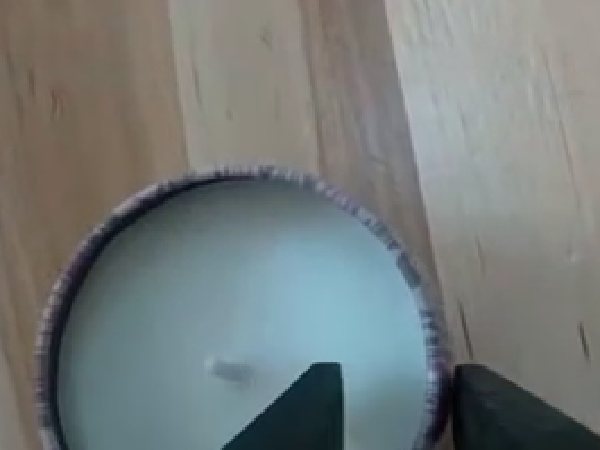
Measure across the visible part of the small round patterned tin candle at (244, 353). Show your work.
True span ~ 6.0 cm
Edge pixels: (42, 331), (447, 376)
Apparent span = sqrt((447 - 42)**2 + (376 - 331)**2) = 407 px
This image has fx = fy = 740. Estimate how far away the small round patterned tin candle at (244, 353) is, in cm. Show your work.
Distance from the camera = focal length * true span / apparent span = 740 * 6.0 / 407 = 10.9 cm
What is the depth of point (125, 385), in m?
0.110
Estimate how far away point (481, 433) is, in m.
0.088
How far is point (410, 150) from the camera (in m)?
0.143
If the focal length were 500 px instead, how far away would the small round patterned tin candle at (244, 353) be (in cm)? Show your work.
Distance from the camera = focal length * true span / apparent span = 500 * 6.0 / 407 = 7.4 cm
